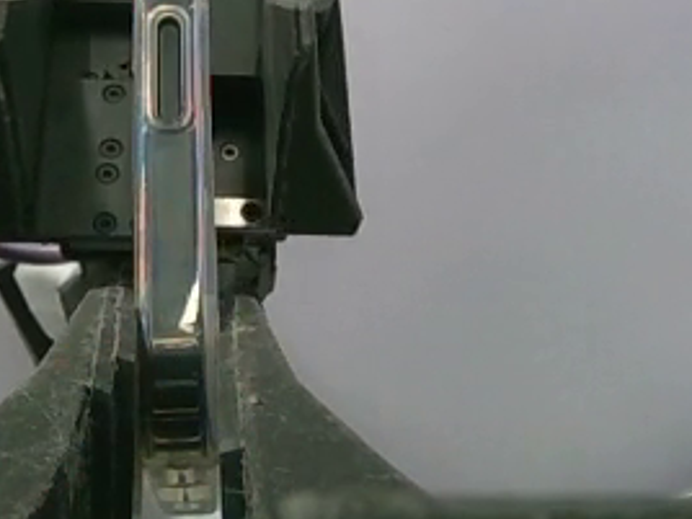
Operator: How far does the surface at (442, 101) lie from the point of view of this shot?
Options: 56.4 inches | 103.5 inches | 16.8 inches | 30.8 inches
Robot: 30.8 inches
Operator: I need to know: is the surface at (667, 313) over 40 inches from the camera?
Options: Yes | No
Robot: No
Operator: How far from the camera would you say the surface at (189, 455) is?
Options: 1.7 inches | 10.2 inches | 5.6 inches | 3.1 inches
Robot: 5.6 inches
